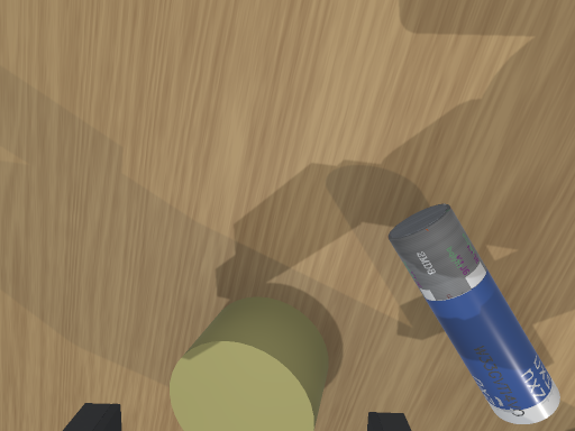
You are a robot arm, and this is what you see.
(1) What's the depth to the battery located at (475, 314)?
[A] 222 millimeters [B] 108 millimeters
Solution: [B]
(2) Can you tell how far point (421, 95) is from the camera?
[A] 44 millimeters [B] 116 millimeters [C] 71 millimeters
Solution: [B]
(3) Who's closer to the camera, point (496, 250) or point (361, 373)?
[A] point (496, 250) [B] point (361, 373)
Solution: [A]
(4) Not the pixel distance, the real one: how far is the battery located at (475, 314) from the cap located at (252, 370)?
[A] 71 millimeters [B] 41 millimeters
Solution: [A]
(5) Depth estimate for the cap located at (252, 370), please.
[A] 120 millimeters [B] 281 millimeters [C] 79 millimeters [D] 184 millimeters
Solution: [A]
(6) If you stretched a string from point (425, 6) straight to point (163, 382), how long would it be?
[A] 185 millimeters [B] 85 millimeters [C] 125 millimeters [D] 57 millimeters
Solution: [A]
